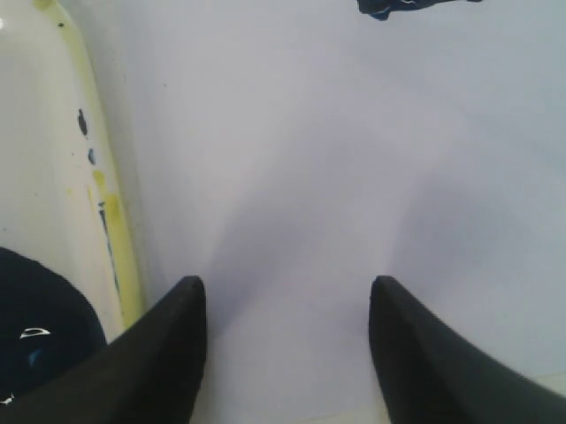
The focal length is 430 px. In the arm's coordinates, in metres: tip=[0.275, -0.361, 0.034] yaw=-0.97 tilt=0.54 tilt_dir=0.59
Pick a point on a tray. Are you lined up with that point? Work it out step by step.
Tray: at (53, 177)
Going straight down, the gripper lands at: (286, 305)
Error right in the image ≈ -0.071 m
Error up in the image ≈ 0.038 m
Image right, in the arm's axes = (cos(yaw), sin(yaw)) = (cos(-0.97), sin(-0.97)) = (0.565, -0.825)
Image up, in the arm's axes = (-sin(yaw), cos(yaw)) = (0.825, 0.565)
Move = error right * image right + error up * image up = -0.071 * (0.565, -0.825) + 0.038 * (0.825, 0.565) = (-0.009, 0.080) m
Goal = tip + move = (0.275, -0.361) + (-0.009, 0.080) = (0.266, -0.281) m
Distance to move = sqrt((-0.009)^2 + 0.080^2) = 0.081 m
Lined up (within 0.02 m)? 0.081 >= 0.02, so no
